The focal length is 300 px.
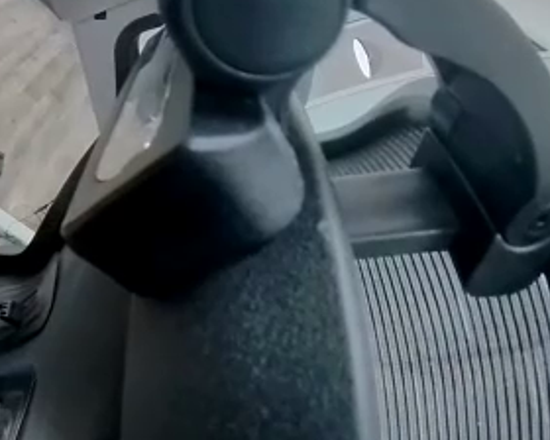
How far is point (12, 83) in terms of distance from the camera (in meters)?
1.046

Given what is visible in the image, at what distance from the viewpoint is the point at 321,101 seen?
4.313 feet

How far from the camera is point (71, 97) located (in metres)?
1.419

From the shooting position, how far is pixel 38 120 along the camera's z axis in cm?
112.0

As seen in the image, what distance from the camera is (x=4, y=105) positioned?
3.158ft

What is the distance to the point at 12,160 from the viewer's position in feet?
2.993

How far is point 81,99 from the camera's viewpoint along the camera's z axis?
149.5 cm
